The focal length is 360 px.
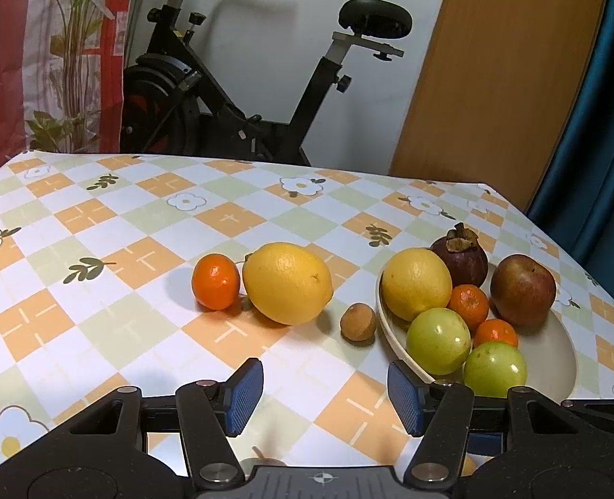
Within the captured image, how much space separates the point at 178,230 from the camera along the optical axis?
0.327 m

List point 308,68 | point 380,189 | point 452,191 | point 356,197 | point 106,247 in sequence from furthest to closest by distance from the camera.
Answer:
point 308,68 > point 452,191 > point 380,189 > point 356,197 > point 106,247

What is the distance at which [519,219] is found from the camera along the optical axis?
1.826 ft

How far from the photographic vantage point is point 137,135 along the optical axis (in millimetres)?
1131

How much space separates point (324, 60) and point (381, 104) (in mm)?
363

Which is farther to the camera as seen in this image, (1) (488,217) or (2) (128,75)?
(2) (128,75)

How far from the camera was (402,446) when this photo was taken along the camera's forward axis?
186 mm

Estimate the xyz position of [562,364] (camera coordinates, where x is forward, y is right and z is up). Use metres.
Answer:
(0.243, 0.222, -0.095)

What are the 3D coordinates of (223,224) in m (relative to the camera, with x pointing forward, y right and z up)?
(0.350, -0.082, 0.025)

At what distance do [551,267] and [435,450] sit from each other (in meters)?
0.489

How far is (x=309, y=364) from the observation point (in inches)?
9.01

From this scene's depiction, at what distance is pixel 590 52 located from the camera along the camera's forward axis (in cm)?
46.0

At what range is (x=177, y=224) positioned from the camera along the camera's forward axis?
1.102 feet

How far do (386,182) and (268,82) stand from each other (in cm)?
91.7

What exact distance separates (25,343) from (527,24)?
0.831 metres

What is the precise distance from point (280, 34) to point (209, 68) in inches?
12.47

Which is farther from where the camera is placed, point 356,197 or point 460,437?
point 356,197

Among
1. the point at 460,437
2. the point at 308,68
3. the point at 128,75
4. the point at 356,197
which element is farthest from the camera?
the point at 308,68

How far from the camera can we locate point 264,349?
0.763 ft

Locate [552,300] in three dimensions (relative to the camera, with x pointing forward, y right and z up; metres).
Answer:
(0.265, 0.219, -0.041)

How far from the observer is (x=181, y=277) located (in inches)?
10.82

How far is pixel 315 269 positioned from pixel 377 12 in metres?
0.796

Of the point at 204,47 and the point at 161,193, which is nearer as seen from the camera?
the point at 161,193
